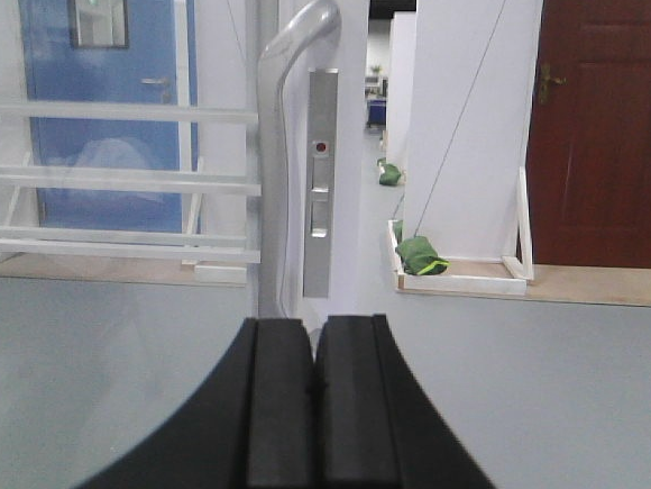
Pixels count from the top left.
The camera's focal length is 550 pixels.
### what is distance of the point at (587, 360) to the camera
Round it.
2.2 m.

### Which is further off, the point at (594, 288) or the point at (146, 482)?
The point at (594, 288).

### I need to know which of the point at (480, 401) and the point at (581, 352) is farther from the camera.
The point at (581, 352).

### What's the depth of the point at (525, 418) in this frame? Round it.
1.8 m.

### How far is the point at (350, 290) from me, looking through this camera? Round it.
0.5 m.

